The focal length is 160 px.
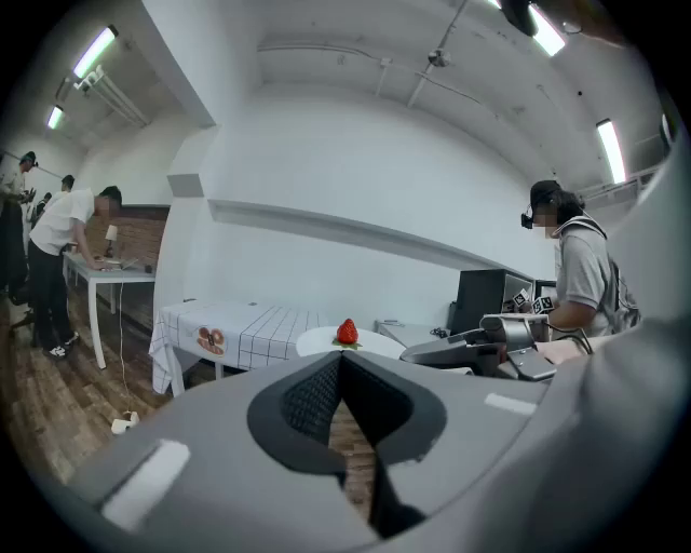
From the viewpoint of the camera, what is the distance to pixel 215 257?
114.5 cm

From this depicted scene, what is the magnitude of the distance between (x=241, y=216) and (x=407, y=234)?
1.380m

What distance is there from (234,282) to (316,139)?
135.9 centimetres

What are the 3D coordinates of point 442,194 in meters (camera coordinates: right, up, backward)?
(0.857, 0.719, -1.249)

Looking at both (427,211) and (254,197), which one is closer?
(254,197)

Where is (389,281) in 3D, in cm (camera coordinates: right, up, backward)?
(36.0, -5.2, -133.7)

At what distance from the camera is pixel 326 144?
44.37 inches

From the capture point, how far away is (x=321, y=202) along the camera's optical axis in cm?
111.9

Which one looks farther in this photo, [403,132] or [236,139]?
[403,132]

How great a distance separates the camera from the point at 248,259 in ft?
3.897

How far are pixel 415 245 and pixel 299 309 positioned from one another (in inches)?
44.00

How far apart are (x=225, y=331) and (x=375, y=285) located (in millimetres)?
1070

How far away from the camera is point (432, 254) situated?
1.402 meters

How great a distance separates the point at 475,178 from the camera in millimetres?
1315

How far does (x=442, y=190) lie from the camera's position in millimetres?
1250

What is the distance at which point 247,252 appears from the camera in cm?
118.7
